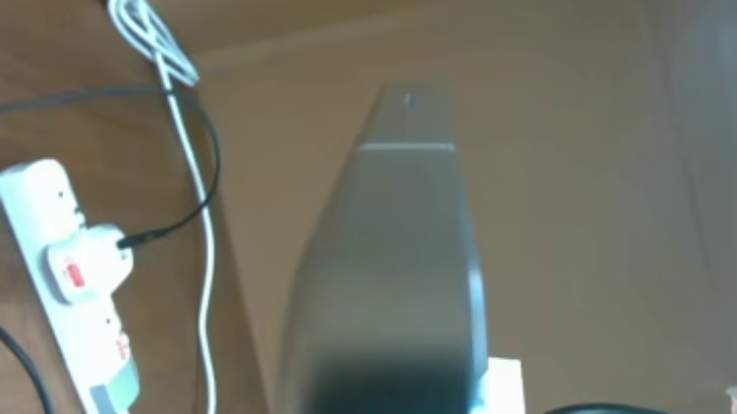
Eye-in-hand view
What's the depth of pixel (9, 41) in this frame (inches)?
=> 21.7 in
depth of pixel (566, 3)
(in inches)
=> 34.6 in
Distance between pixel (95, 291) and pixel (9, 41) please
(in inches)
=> 8.6 in
